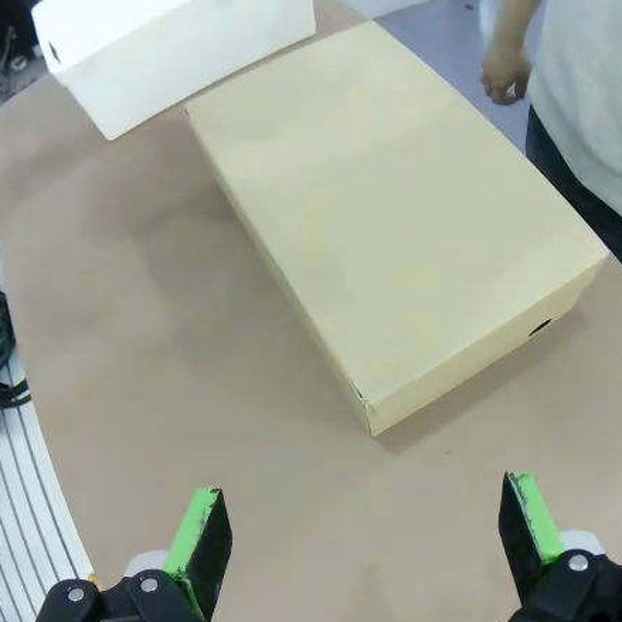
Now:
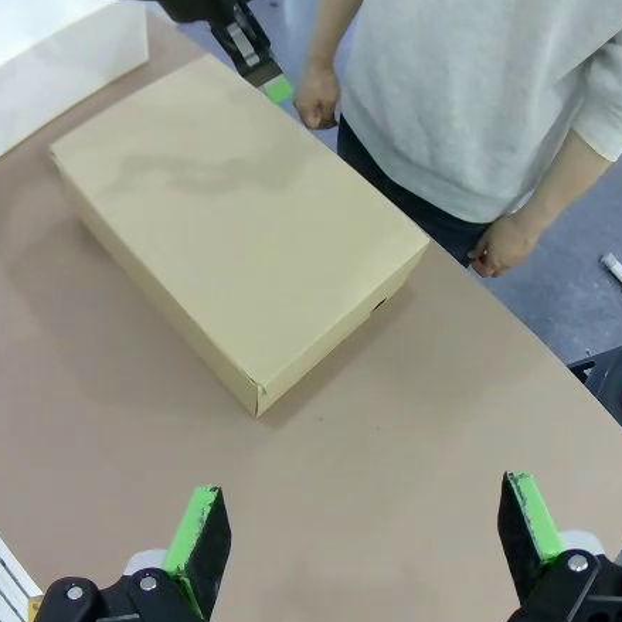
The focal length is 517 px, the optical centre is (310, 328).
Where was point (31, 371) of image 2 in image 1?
[144, 342]
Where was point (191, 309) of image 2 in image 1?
[309, 298]
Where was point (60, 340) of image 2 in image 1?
[179, 314]
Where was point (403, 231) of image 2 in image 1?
[576, 237]
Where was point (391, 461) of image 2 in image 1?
hidden
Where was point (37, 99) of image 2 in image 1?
[189, 62]
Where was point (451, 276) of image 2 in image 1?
out of view
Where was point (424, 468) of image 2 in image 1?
hidden
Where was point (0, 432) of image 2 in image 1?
[99, 399]
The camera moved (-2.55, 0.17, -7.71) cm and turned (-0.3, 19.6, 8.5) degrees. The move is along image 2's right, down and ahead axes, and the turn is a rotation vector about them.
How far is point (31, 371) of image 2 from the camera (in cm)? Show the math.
Same point in image 1: (144, 342)
Lens distortion: too large to triangulate
Depth by eye ≈ 49.5 cm
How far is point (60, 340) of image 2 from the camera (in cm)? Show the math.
Same point in image 1: (179, 314)
Lens distortion: too large to triangulate
Depth by eye ≈ 50.7 cm
